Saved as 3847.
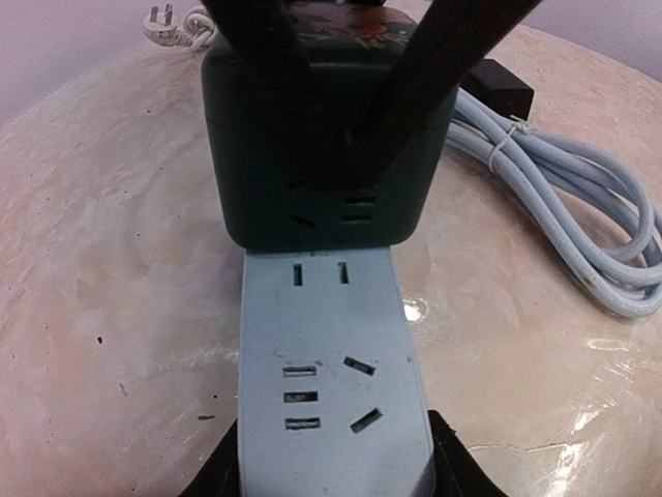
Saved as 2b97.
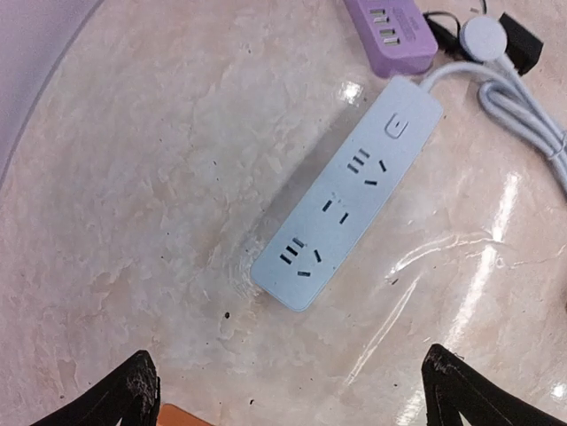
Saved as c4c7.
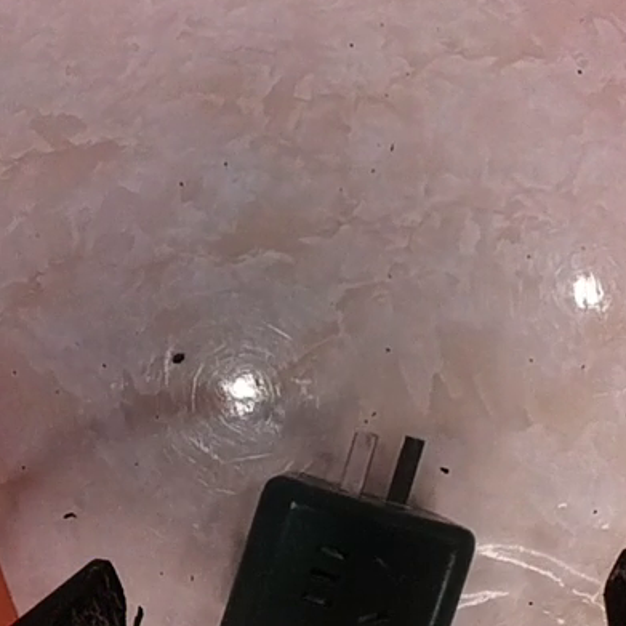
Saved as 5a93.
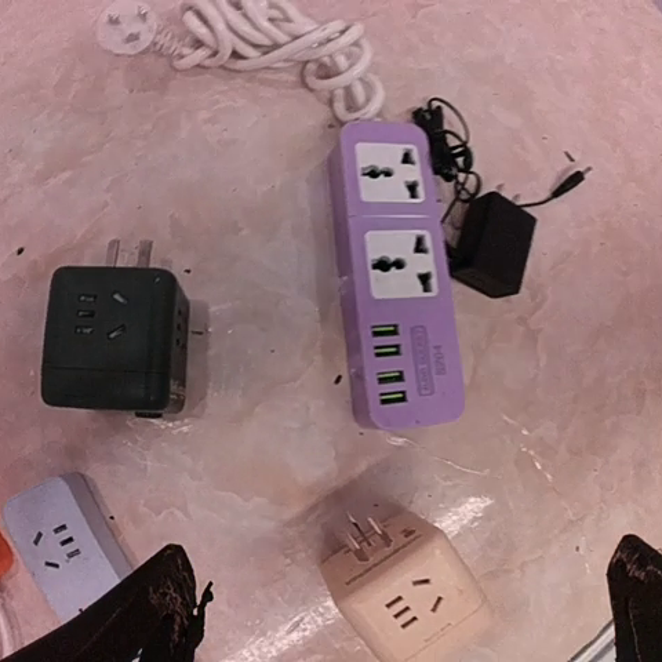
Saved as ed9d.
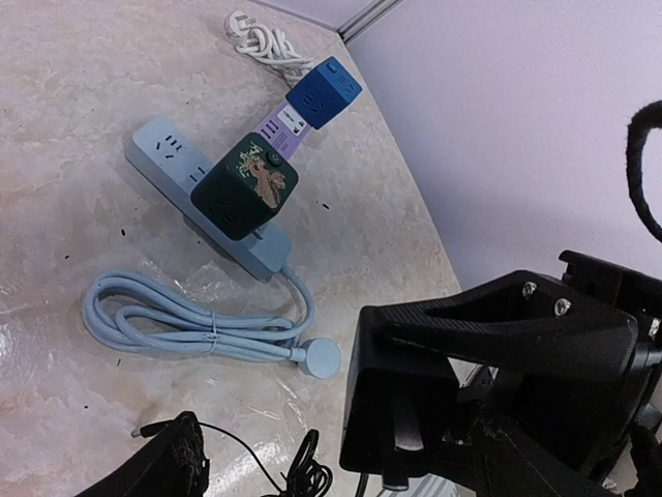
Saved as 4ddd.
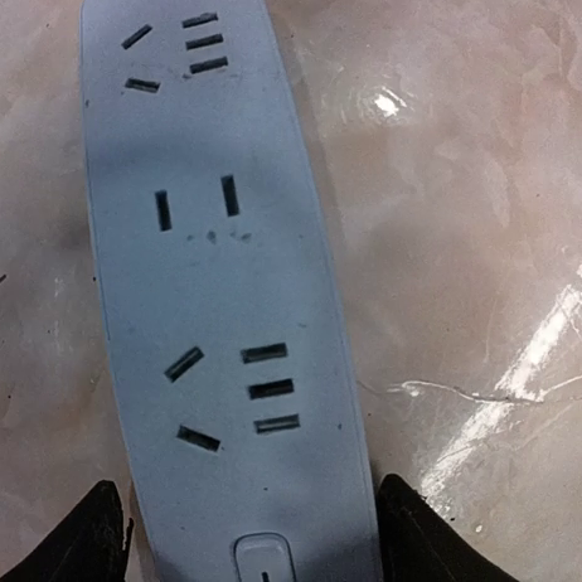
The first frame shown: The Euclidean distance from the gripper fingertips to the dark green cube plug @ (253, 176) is 0.071 metres.
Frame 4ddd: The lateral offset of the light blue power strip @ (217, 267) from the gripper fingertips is 0.006 metres left.
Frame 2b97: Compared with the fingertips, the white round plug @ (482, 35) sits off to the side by 0.154 metres right.
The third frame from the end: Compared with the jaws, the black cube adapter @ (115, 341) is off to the left.
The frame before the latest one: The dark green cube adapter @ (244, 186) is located 0.191 metres from the end effector's fingertips.
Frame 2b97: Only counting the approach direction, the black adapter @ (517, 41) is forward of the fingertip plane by 0.176 metres.
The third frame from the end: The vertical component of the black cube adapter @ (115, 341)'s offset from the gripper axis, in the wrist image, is 0.010 metres up.
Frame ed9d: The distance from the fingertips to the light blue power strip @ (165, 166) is 0.253 metres.
